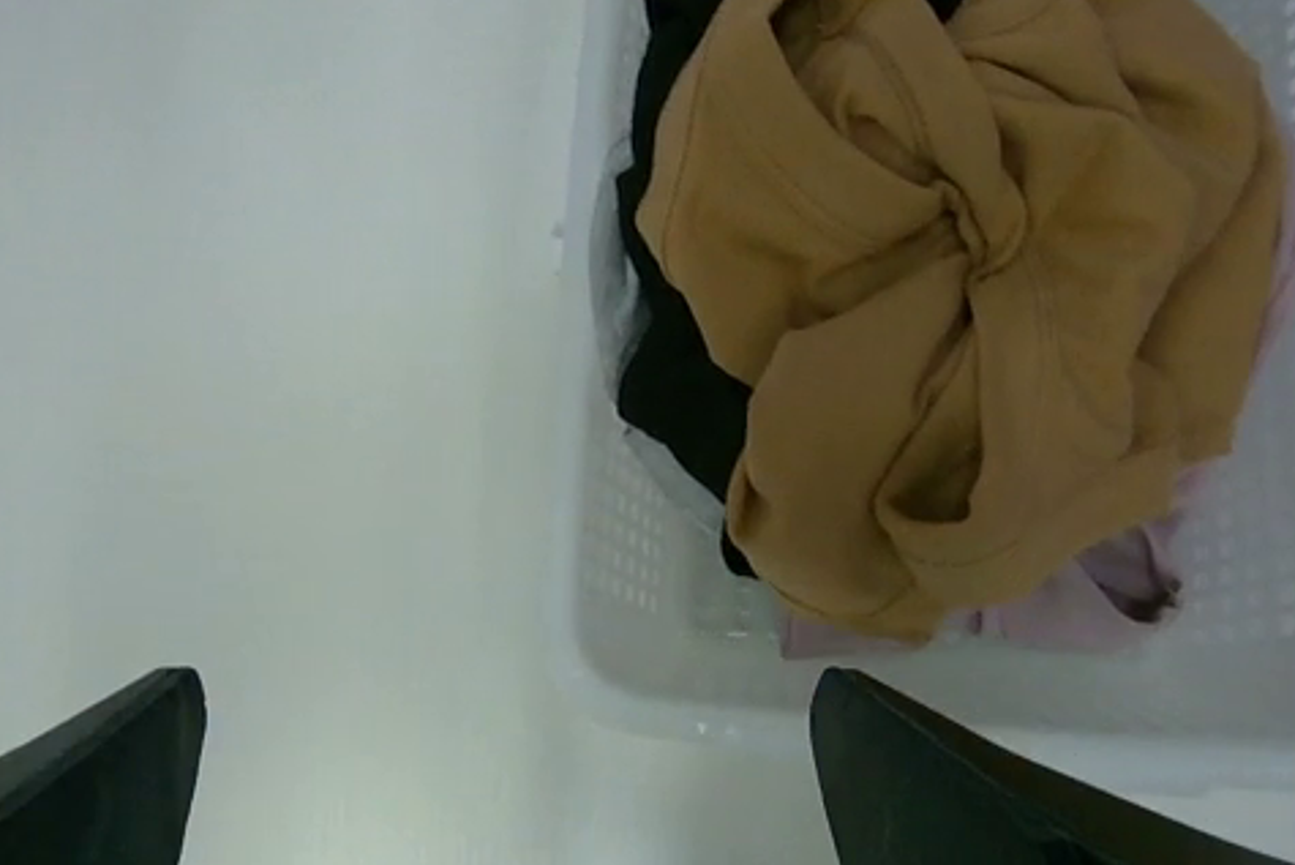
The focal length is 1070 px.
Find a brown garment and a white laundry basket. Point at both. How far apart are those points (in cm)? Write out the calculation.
Brown garment: pixel (977, 238), depth: about 31.3 cm
White laundry basket: pixel (1260, 688), depth: about 35.7 cm
Offset across the image: about 18.1 cm
Depth offset = 35.7 - 31.3 = 4.4 cm
Distance = sqrt(offset across the image^2 + depth offset^2) = sqrt(18.1^2 + 4.4^2) = 18.6 cm
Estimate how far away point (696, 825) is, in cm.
43.4
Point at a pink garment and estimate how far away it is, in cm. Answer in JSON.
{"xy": [1110, 598], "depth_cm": 38.5}
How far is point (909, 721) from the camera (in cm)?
11.7
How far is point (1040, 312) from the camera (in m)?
0.312
